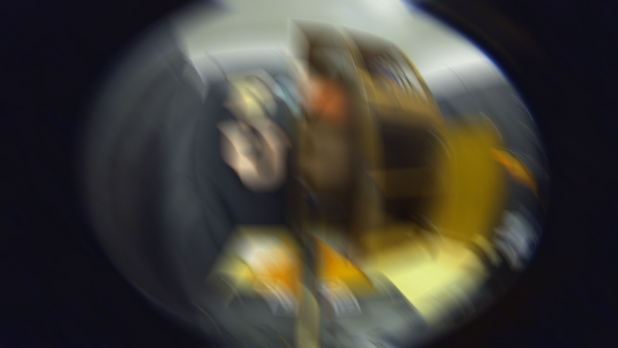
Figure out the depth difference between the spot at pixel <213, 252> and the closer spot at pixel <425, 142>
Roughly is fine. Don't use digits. Twenty-two centimetres
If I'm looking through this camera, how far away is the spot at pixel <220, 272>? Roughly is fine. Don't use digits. Seventy-two centimetres
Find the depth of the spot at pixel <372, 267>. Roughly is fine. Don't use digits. Forty-eight centimetres
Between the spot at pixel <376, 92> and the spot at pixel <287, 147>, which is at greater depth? The spot at pixel <287, 147>
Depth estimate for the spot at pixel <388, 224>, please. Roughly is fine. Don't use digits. Sixty-nine centimetres
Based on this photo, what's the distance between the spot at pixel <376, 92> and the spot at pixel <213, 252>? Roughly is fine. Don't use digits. One hundred twenty-four centimetres
